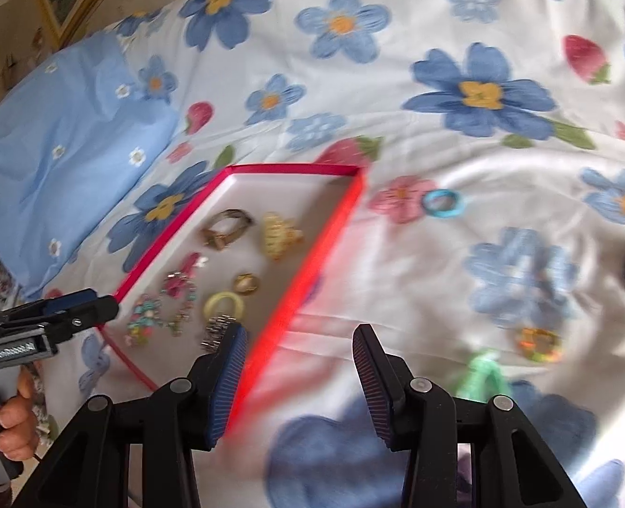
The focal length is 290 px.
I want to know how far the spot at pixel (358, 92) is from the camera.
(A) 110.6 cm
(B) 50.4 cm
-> B
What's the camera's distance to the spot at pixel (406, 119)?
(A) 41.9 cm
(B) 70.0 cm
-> A
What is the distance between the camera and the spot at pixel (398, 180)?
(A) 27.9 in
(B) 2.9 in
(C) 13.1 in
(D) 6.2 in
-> C
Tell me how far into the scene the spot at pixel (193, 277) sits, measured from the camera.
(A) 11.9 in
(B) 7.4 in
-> A
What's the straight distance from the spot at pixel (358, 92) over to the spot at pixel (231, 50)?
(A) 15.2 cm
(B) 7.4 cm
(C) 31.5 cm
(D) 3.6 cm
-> C
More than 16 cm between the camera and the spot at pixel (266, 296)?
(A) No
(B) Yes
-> B
